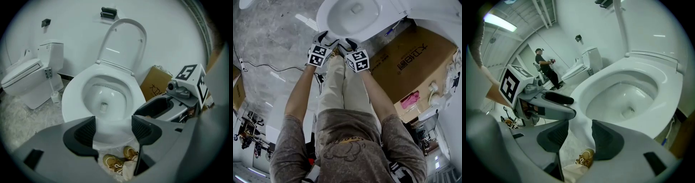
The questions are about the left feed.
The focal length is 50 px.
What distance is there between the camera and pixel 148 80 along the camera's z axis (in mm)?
730

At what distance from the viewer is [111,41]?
38.1 centimetres

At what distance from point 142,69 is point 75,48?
1014 millimetres

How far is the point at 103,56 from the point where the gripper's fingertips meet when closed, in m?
0.507

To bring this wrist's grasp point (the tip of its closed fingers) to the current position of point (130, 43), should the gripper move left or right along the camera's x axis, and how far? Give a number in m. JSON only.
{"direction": "right", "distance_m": 0.136}

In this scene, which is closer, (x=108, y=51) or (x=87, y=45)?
(x=108, y=51)

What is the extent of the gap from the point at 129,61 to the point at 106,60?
0.704 ft

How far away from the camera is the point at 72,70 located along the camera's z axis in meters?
0.701

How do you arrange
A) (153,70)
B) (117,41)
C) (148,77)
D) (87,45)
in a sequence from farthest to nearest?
(148,77), (153,70), (87,45), (117,41)

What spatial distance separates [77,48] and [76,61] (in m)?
0.201

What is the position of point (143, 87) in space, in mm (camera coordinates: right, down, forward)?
(479, -54, 804)

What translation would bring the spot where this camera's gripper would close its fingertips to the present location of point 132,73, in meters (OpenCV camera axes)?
(0.159, -0.218, 0.365)

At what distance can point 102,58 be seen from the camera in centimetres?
44.9

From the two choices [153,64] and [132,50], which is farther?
[153,64]

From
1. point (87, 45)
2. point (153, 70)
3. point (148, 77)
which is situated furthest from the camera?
point (148, 77)

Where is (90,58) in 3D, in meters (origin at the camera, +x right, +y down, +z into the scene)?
(-0.321, -0.430, 0.627)

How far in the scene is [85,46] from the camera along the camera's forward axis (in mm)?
534

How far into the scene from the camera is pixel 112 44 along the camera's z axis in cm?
39.5

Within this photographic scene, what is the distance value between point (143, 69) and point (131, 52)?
0.407 m

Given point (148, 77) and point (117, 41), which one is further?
point (148, 77)

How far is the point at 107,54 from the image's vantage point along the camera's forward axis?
1.425 ft

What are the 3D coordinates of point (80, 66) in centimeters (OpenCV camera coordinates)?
(-49.3, -35.5, 67.9)

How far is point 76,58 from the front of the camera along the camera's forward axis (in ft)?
1.989

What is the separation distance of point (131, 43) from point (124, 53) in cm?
12.3

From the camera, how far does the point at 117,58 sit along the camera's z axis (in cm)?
45.0

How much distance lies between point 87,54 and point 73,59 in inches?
10.07
